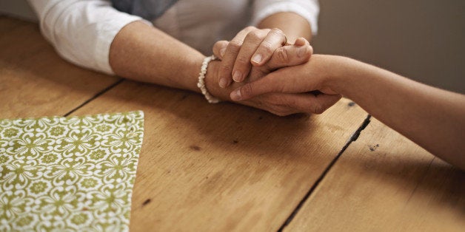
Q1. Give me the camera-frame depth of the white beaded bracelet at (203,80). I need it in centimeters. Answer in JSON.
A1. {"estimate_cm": 88.6}

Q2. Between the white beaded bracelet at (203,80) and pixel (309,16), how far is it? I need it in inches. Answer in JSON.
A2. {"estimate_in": 9.2}

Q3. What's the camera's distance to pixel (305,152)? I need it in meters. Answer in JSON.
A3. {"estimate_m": 0.794}

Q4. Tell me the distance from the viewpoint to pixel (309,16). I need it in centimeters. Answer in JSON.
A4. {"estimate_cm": 100.8}

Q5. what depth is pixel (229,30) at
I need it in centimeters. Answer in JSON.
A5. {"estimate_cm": 106.9}

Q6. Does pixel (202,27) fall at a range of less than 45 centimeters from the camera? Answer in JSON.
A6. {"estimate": false}

